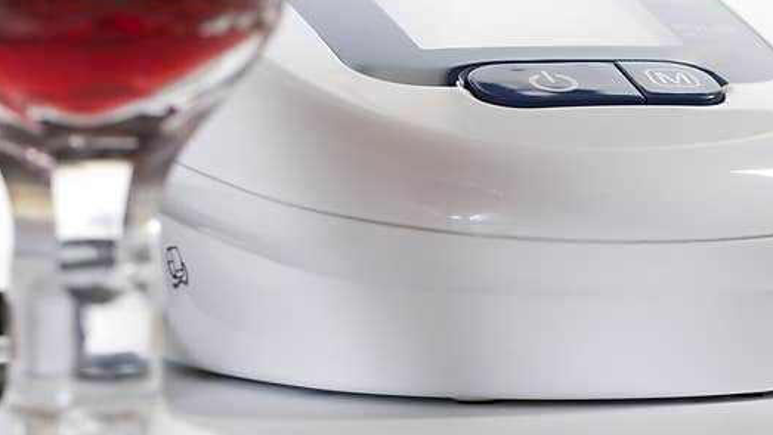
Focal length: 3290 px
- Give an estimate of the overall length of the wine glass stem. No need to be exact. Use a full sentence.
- The longest side of the wine glass stem is approximately 1 inch.
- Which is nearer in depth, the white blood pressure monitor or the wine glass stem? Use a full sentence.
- Between the white blood pressure monitor and the wine glass stem, the one closer to the camera is the wine glass stem.
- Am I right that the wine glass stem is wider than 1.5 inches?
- no
